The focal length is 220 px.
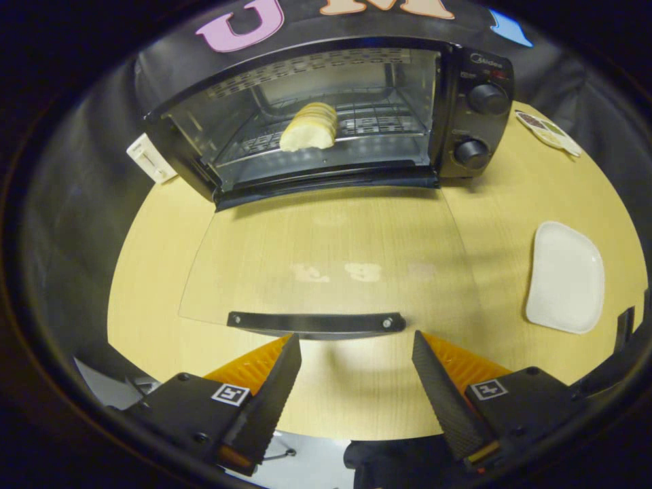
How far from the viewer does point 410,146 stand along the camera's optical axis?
20.7 cm

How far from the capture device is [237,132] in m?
0.265

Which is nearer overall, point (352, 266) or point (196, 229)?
point (352, 266)

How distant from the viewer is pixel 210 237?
28.5cm

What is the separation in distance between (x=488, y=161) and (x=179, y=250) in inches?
16.69

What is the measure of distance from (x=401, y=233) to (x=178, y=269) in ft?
0.986

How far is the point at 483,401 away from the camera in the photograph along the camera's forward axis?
0.043 metres

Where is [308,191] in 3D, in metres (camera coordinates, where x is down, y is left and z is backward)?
(-0.069, 0.021, -0.244)

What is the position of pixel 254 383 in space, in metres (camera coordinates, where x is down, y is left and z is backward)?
(0.071, 0.036, -0.079)

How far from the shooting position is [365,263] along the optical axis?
209mm

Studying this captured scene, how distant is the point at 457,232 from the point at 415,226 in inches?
1.83

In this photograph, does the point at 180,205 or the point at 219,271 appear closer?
the point at 219,271

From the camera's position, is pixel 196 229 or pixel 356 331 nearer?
pixel 356 331

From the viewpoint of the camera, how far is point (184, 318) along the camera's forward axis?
222 millimetres

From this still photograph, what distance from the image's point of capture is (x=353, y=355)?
161mm

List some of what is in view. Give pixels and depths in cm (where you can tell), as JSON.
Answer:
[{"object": "wire rack", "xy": [380, 122]}, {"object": "light wooden table", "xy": [502, 204], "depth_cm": 20.7}, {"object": "door handle", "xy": [318, 322], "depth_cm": 17.4}]

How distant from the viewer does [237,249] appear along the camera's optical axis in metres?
0.260

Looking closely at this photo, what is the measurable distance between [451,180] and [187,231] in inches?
15.46
